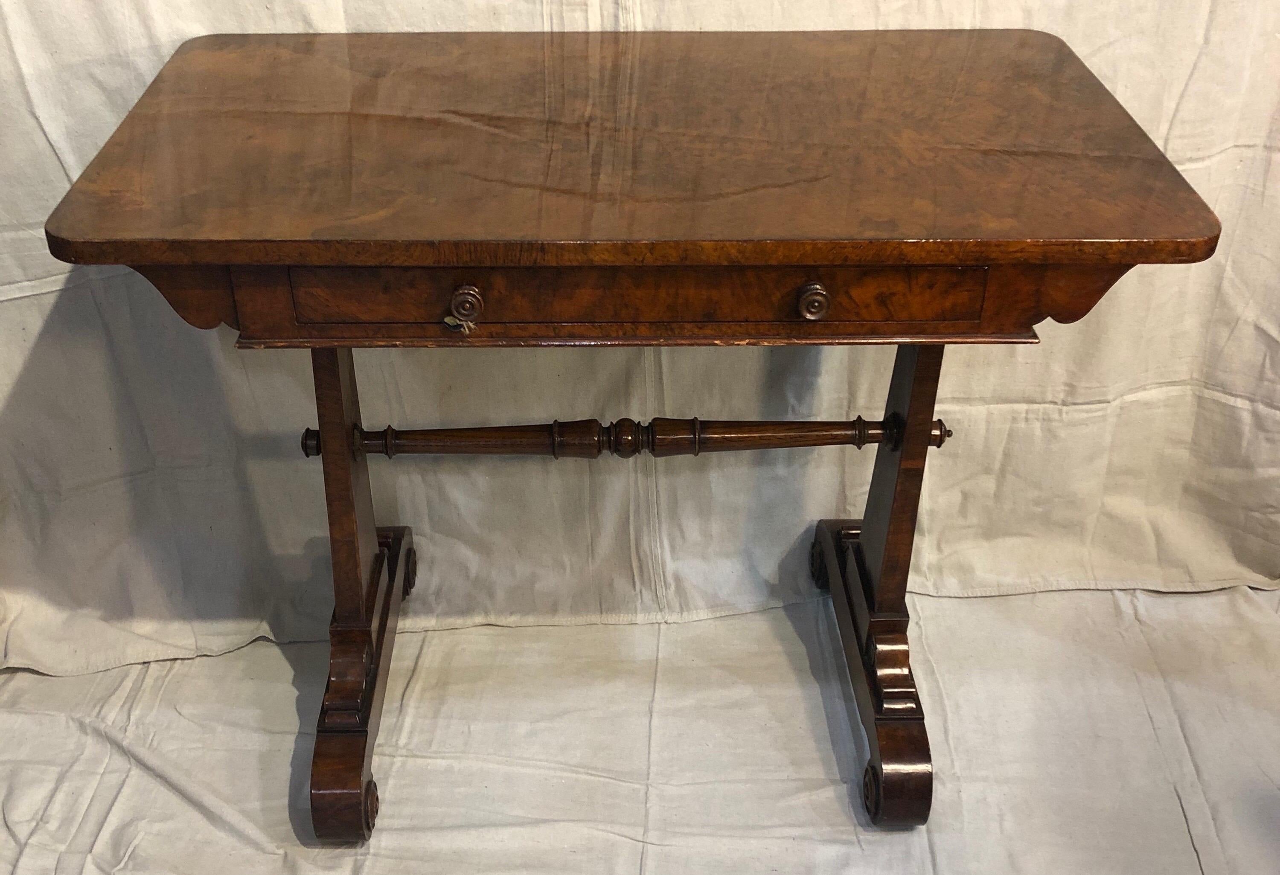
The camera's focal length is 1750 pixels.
> Estimate the distance that separates the drawer front at (638, 293) and the turned spindle detail at (620, 437).
0.37 meters
> which one closer to camera, the turned spindle detail or the drawer front?
the drawer front
> Give me a length estimate for the drawer front.
0.53 meters
> Estimate the actual length of the turned spindle detail.
0.63 meters
